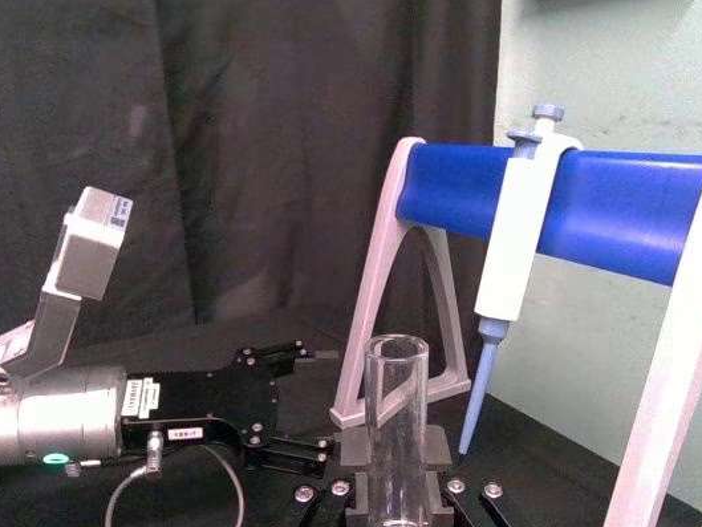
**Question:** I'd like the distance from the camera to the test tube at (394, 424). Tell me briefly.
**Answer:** 5.3 inches or so.

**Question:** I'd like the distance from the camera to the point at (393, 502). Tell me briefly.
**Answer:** 5.4 inches or so.

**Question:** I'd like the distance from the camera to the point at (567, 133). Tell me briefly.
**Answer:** 30.5 inches or so.

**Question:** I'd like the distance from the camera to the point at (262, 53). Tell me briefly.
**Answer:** 28.5 inches or so.

